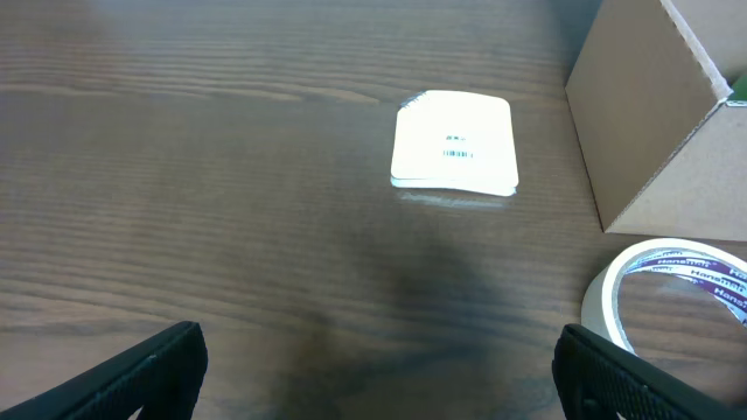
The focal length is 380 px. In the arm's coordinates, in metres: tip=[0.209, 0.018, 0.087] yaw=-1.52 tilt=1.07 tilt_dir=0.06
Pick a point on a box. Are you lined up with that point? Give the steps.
Box: at (660, 121)
Spot straight below the gripper: (379, 405)
Gap right in the image ≈ 0.133 m
Gap up in the image ≈ 0.108 m
Image right, in the arm's axes = (cos(yaw), sin(yaw)) = (cos(-1.52), sin(-1.52)) = (0.051, -0.999)
Image up, in the arm's axes = (-sin(yaw), cos(yaw)) = (0.999, 0.051)
Move = gap right × image right + gap up × image up = 0.133 × (0.051, -0.999) + 0.108 × (0.999, 0.051) = (0.115, -0.127) m
New position = tip + move = (0.209, 0.018) + (0.115, -0.127) = (0.324, -0.109) m
Distance to move = √(0.115² + (-0.127)²) = 0.171 m
Lined up (within 0.02 m)? 0.171 ≥ 0.02, so no
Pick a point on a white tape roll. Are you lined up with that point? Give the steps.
White tape roll: at (685, 258)
Spot straight below the gripper: (379, 405)
Gap right in the image ≈ 0.157 m
Gap up in the image ≈ 0.064 m
Image right, in the arm's axes = (cos(yaw), sin(yaw)) = (cos(-1.52), sin(-1.52)) = (0.051, -0.999)
Image up, in the arm's axes = (-sin(yaw), cos(yaw)) = (0.999, 0.051)
Move = gap right × image right + gap up × image up = 0.157 × (0.051, -0.999) + 0.064 × (0.999, 0.051) = (0.072, -0.154) m
New position = tip + move = (0.209, 0.018) + (0.072, -0.154) = (0.281, -0.136) m
Distance to move = √(0.072² + (-0.154)²) = 0.170 m
Lined up (within 0.02 m)? 0.170 ≥ 0.02, so no
